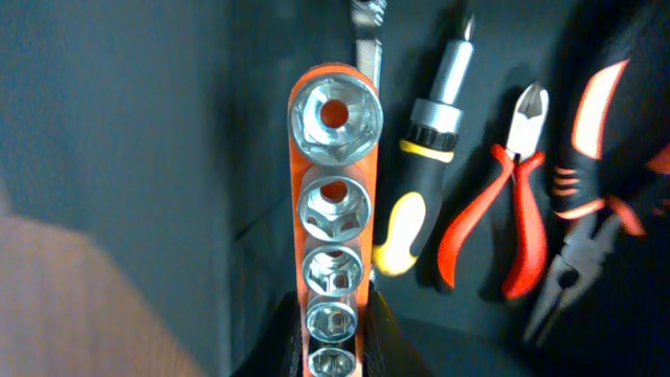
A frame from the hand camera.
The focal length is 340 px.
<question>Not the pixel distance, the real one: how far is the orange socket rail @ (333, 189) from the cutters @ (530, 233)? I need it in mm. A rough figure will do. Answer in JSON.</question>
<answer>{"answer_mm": 126}</answer>
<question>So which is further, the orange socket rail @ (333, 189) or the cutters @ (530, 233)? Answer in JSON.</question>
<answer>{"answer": "cutters"}</answer>
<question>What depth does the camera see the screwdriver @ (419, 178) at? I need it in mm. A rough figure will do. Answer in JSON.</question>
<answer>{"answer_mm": 154}</answer>
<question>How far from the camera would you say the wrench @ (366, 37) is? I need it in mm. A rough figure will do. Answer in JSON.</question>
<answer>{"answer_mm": 158}</answer>
